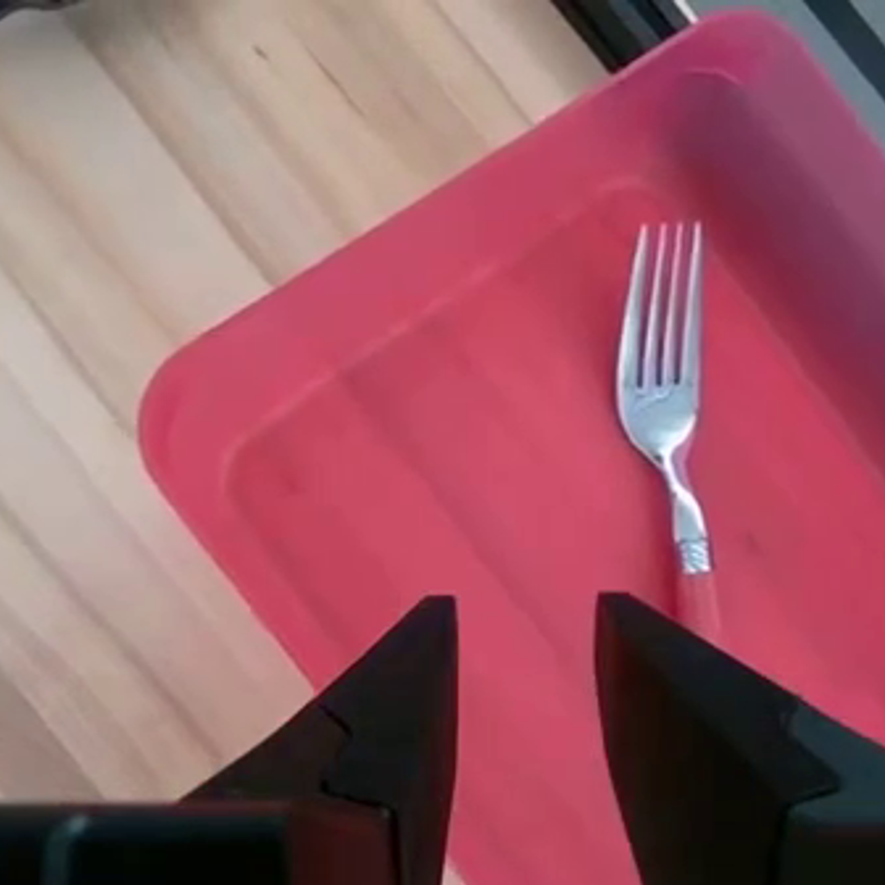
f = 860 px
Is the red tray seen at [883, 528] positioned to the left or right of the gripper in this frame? right
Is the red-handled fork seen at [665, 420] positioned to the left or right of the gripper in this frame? right
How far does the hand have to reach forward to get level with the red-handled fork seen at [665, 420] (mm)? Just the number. 146
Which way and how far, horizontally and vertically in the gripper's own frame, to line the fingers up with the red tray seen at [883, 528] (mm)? 122 to the right / 51 down
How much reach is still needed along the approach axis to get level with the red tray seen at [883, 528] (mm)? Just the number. 146
